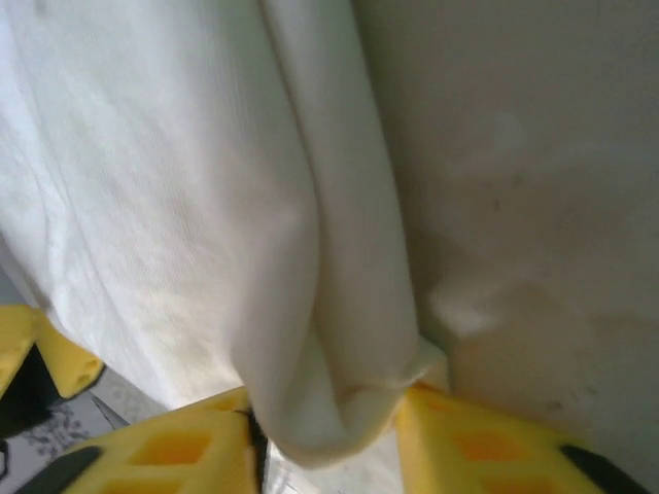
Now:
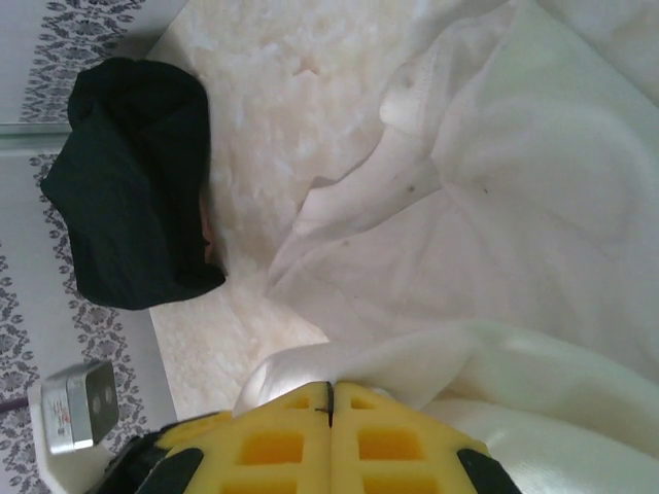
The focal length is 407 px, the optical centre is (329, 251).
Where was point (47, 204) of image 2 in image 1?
out of view
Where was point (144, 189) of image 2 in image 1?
out of view
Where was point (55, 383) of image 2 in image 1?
out of view
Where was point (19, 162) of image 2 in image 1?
out of view
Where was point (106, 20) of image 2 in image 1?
out of view
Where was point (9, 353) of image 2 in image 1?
out of view
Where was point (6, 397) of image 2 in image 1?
out of view
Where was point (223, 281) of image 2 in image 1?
out of view
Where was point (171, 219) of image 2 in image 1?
out of view
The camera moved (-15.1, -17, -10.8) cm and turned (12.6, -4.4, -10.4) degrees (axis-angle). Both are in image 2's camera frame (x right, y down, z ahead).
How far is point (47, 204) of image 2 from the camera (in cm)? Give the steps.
Same point in image 1: out of view, so can't triangulate
Estimated depth: about 65.1 cm
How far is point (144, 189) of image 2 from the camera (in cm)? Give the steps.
Same point in image 1: out of view, so can't triangulate
Estimated depth: about 39.2 cm
